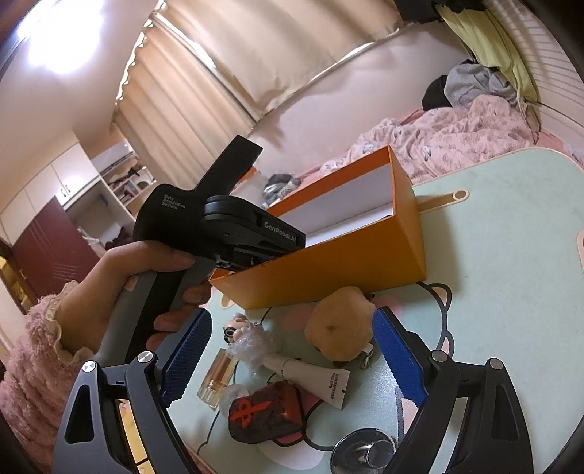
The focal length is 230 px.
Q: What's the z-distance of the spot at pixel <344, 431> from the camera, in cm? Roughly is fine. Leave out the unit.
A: 10
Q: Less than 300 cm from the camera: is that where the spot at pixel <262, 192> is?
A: Yes
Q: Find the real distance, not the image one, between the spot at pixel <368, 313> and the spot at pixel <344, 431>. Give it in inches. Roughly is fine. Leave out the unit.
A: 3
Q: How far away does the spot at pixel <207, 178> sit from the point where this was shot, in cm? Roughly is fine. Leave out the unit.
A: 15
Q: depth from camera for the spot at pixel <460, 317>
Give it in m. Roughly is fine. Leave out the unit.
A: 0.11
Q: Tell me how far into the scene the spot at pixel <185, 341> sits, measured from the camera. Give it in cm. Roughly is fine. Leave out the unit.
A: 8
